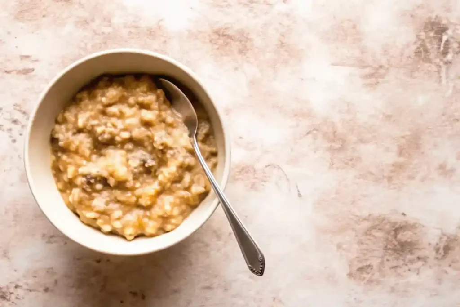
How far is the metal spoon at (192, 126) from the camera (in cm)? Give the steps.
Edge pixels: (168, 81), (263, 274)
Real span across the view ≈ 15.5 cm
Span in the image = sqrt((263 - 168)^2 + (274 - 81)^2) = 215 px
Focal length ≈ 870 px
Distance = focal length * real span / span in the image = 870 * 15.5 / 215 = 62.7 cm
